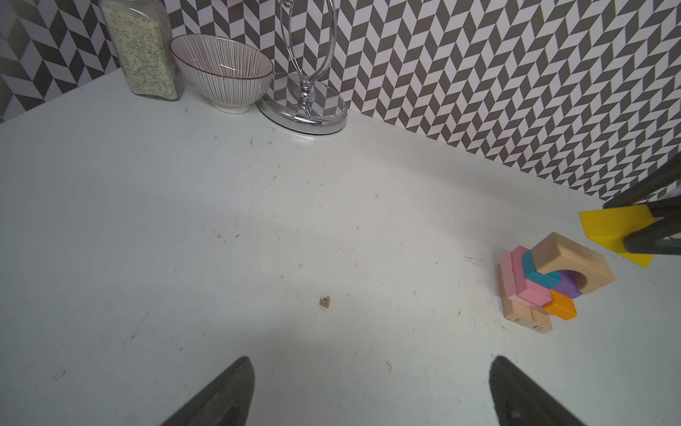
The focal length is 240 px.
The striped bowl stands 6.0 cm high.
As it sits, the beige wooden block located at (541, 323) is 1.6 cm tall.
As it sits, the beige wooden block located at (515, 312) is 1.5 cm tall.
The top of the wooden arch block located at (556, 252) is 8.6 cm above the table.
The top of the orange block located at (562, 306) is 4.4 cm above the table.
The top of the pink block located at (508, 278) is 2.5 cm above the table.
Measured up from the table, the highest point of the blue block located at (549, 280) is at 5.8 cm.
